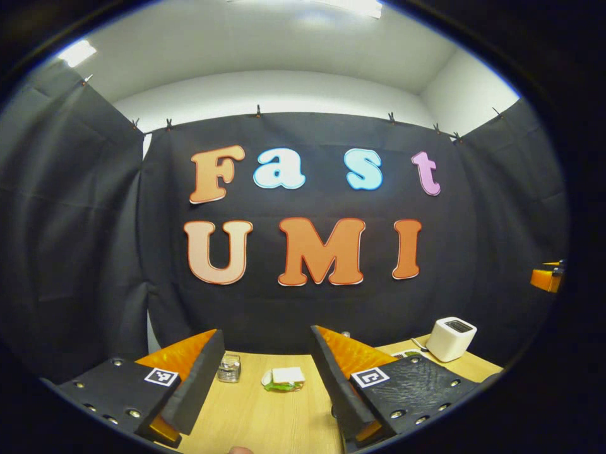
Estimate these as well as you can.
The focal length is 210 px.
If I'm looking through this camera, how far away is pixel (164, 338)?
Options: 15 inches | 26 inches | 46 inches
26 inches
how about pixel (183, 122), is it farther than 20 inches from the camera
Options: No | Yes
Yes
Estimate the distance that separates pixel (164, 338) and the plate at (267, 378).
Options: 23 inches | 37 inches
23 inches
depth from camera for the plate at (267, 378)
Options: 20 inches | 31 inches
20 inches
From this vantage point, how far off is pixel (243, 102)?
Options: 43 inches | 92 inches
43 inches
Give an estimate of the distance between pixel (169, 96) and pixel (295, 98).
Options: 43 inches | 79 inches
43 inches
